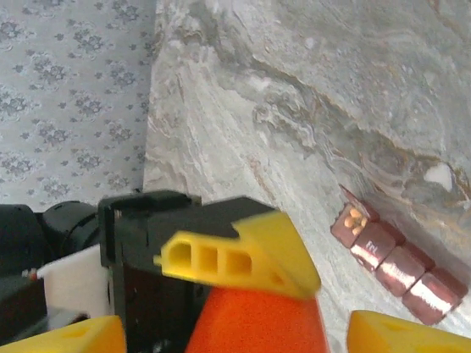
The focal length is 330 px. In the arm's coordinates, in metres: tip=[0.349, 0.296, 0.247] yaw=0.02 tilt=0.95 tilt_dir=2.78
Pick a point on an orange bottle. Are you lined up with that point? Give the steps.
Orange bottle: at (257, 351)
Going straight down, the gripper lands at: (258, 319)
Offset right in the picture ≈ 0.006 m
Offset up in the picture ≈ -0.005 m
Picture right, in the arm's axes = (cos(yaw), sin(yaw)) = (cos(0.02), sin(0.02)) = (1.000, 0.020)
Picture up, in the arm's axes = (-sin(yaw), cos(yaw)) = (-0.020, 1.000)
Move = offset right * picture right + offset up * picture up = 0.006 * (1.000, 0.020) + (-0.005) * (-0.020, 1.000) = (0.006, -0.005) m
New position = tip + move = (0.349, 0.296) + (0.006, -0.005) = (0.355, 0.291) m
Length of the move = sqrt(0.006^2 + (-0.005)^2) = 0.008 m
Lined up (within 0.02 m)? 0.008 < 0.02, so yes
